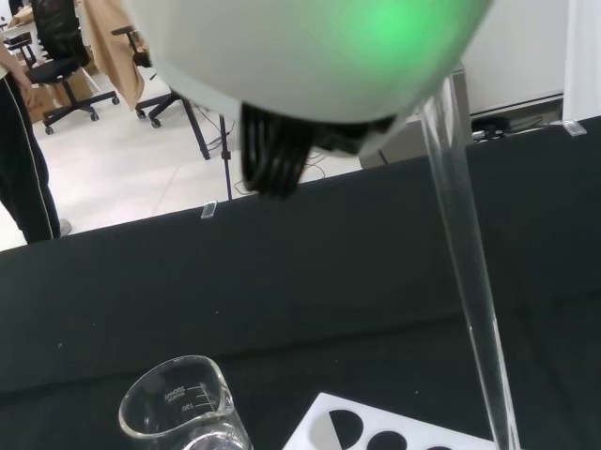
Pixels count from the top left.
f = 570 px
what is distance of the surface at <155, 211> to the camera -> The distance from the camera to the surface at <155, 211> is 283 cm.
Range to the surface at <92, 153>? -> The surface at <92, 153> is at a depth of 394 cm.
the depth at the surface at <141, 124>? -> From the lens, the surface at <141, 124> is about 427 cm away.
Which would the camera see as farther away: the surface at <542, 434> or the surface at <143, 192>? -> Between the surface at <542, 434> and the surface at <143, 192>, the object deeper in the scene is the surface at <143, 192>.
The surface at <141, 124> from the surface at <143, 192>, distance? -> The real-world distance between the surface at <141, 124> and the surface at <143, 192> is approximately 135 cm.
